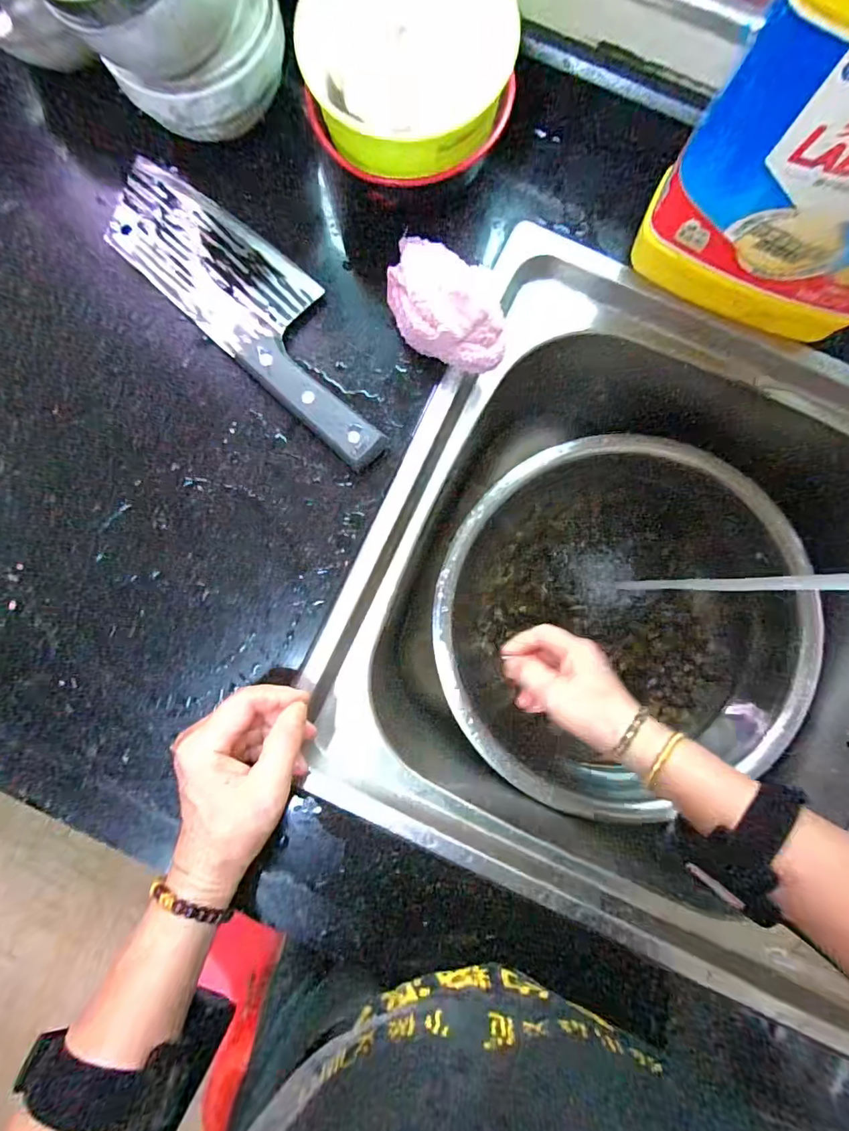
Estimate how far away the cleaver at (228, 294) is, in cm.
33.6
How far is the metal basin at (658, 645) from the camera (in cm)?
46.0
